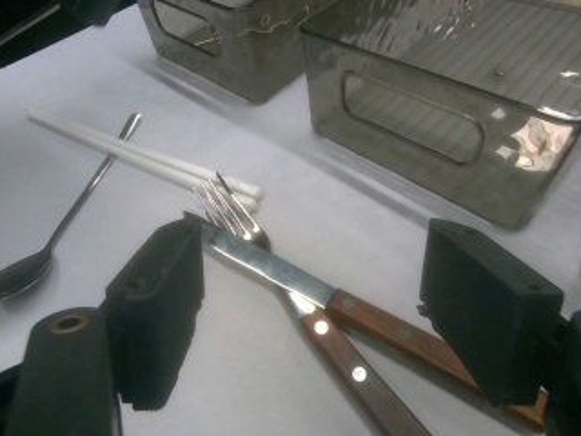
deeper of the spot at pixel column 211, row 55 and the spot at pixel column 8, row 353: the spot at pixel column 211, row 55
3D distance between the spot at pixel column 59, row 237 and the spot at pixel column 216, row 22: 18 centimeters
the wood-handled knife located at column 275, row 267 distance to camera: 21 centimeters
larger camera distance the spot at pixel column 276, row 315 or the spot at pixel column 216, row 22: the spot at pixel column 216, row 22
